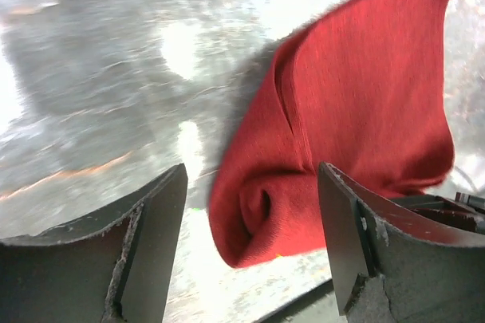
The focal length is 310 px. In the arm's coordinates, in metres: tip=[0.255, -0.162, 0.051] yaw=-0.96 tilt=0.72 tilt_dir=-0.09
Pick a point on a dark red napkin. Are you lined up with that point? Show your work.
Dark red napkin: at (350, 95)
Where the gripper would land if it went straight down: (215, 142)
Offset right in the picture ≈ 0.109 m
Offset up in the picture ≈ 0.016 m
Picture right, in the arm's axes = (cos(yaw), sin(yaw)) = (cos(-0.96), sin(-0.96)) = (0.574, -0.819)
Picture up, in the arm's axes = (-sin(yaw), cos(yaw)) = (0.819, 0.574)
Move = offset right × picture right + offset up × picture up = 0.109 × (0.574, -0.819) + 0.016 × (0.819, 0.574) = (0.076, -0.080) m
Target = tip + move = (0.255, -0.162) + (0.076, -0.080) = (0.331, -0.242) m
Distance to move = √(0.076² + (-0.080)²) = 0.110 m
Lined up (within 0.02 m)? 0.110 ≥ 0.02, so no
